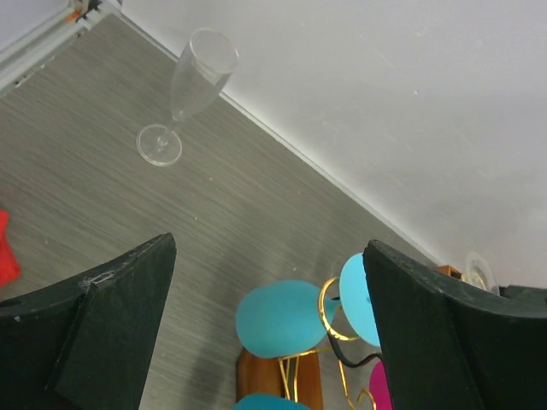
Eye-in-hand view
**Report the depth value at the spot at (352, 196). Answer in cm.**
Roughly 70.0cm.

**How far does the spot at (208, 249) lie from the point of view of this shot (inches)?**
Roughly 19.2in.

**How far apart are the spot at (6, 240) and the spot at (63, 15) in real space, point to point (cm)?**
Roughly 37.8cm.

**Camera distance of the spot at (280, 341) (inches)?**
Roughly 12.9in.

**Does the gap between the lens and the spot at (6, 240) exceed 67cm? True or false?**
False.

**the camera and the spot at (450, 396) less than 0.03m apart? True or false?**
False.

